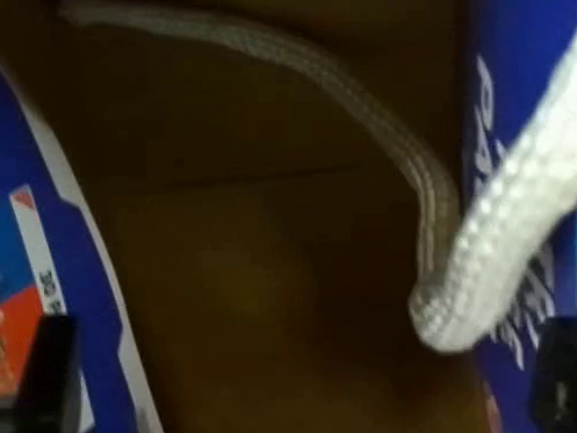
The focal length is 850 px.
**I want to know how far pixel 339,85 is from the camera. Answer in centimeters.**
38.8 cm

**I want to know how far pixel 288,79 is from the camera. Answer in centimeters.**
39.4 cm

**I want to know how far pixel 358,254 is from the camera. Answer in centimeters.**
44.0 cm

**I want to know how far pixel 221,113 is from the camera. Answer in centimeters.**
40.5 cm

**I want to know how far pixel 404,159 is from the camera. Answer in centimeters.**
40.2 cm

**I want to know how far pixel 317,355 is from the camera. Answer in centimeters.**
44.9 cm

